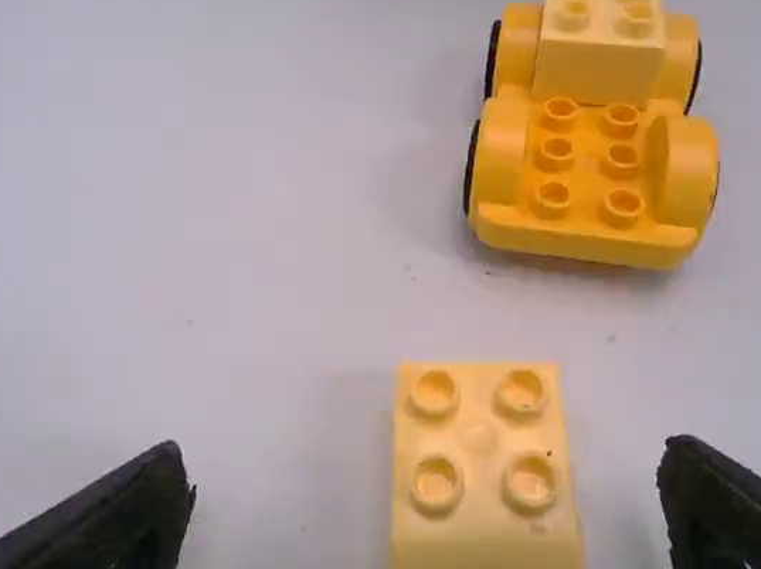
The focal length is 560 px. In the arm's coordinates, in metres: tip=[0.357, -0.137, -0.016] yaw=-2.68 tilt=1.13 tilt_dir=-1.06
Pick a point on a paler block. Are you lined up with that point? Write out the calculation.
Paler block: at (485, 518)
Spot straight below the gripper: (425, 469)
Gap right in the image ≈ 0.009 m
Gap up in the image ≈ -0.008 m
Image right, in the arm's axes = (cos(yaw), sin(yaw)) = (cos(-2.68), sin(-2.68)) = (-0.895, -0.445)
Image up, in the arm's axes = (-sin(yaw), cos(yaw)) = (0.445, -0.895)
Move = gap right × image right + gap up × image up = 0.009 × (-0.895, -0.445) + (-0.008) × (0.445, -0.895) = (-0.012, 0.003) m
Goal = tip + move = (0.357, -0.137) + (-0.012, 0.003) = (0.345, -0.134) m
Length of the move = √((-0.012)² + 0.003²) = 0.012 m
Lined up (within 0.02 m)? 0.012 < 0.02, so yes
